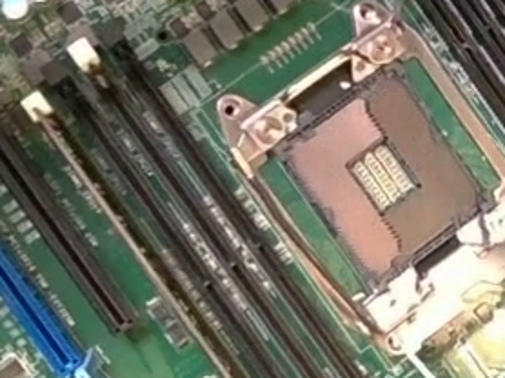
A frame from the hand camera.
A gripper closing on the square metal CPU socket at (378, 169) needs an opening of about 4.8 cm.
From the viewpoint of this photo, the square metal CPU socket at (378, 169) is 23.8 cm away.
